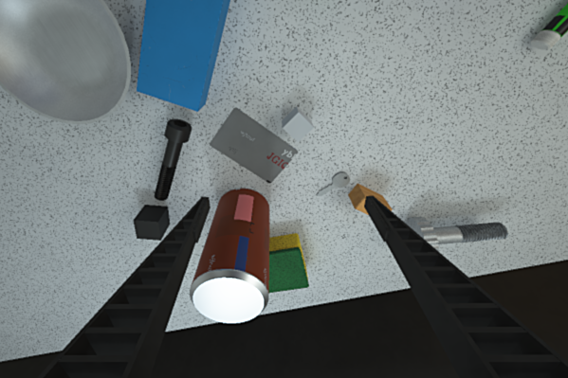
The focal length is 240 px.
In the camera picture, the jaws need to travel toward the block at <187, 10> by going up.
In the camera picture, the jaws need to travel toward the can by going down.
In the camera picture, the jaws need to travel toward the cube at <297, 124> by going up.
The camera's distance to the key comes out to 28.4 cm.
